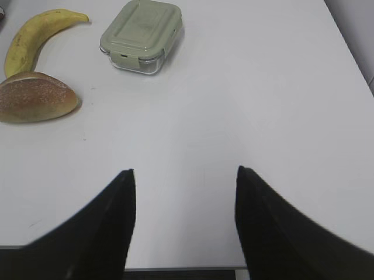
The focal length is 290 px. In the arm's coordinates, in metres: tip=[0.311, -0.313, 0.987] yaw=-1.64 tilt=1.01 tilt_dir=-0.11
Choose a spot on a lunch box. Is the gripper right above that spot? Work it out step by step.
Lunch box: pixel (141, 35)
Spot straight below the gripper: (167, 267)
Error right in the picture ≈ -0.048 m
Error up in the picture ≈ 0.315 m
Picture right, in the arm's axes = (cos(yaw), sin(yaw)) = (cos(-1.64), sin(-1.64)) = (-0.069, -0.998)
Picture up, in the arm's axes = (-sin(yaw), cos(yaw)) = (0.998, -0.069)
Move = error right · picture right + error up · picture up = -0.048 · (-0.069, -0.998) + 0.315 · (0.998, -0.069) = (0.318, 0.026) m
Goal = tip + move = (0.311, -0.313) + (0.318, 0.026) = (0.629, -0.287) m
Length of the move = √(0.318² + 0.026²) = 0.319 m
Lined up (within 0.02 m)? 0.319 ≥ 0.02, so no
